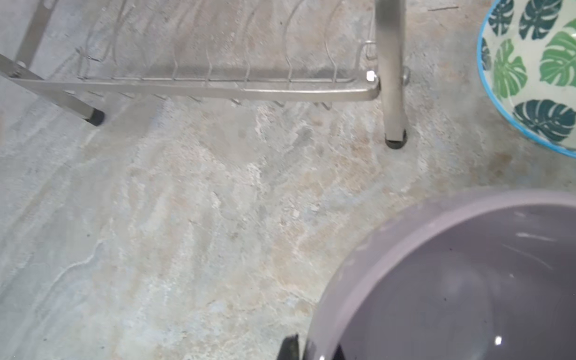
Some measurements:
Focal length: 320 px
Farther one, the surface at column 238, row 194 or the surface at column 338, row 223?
surface at column 238, row 194
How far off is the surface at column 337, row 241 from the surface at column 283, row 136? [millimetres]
95
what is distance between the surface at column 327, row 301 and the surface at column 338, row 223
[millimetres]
159
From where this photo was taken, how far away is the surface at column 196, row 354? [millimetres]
252
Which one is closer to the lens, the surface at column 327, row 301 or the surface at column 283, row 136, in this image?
surface at column 327, row 301
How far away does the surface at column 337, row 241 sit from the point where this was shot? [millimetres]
234
